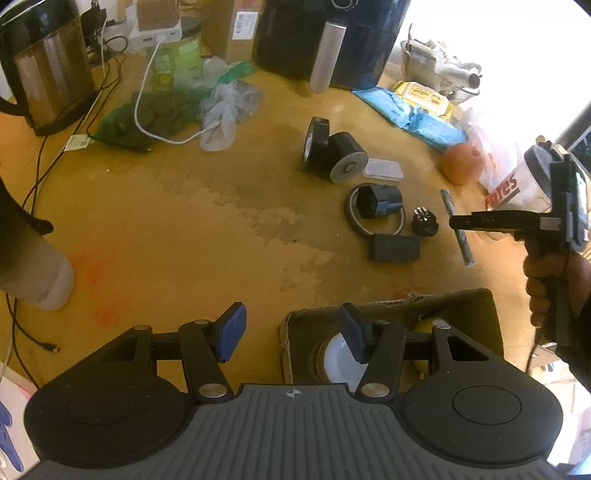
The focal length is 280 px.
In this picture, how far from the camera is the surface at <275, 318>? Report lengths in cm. Approx. 27.3 centimeters
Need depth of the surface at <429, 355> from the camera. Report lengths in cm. Approx. 8.6 centimeters
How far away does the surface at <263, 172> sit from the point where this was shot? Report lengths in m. Approx. 0.348 meters
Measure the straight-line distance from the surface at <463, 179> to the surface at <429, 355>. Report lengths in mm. Approx. 421 millimeters
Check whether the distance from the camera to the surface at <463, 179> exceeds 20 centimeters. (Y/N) Y
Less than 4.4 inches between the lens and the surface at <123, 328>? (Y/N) N
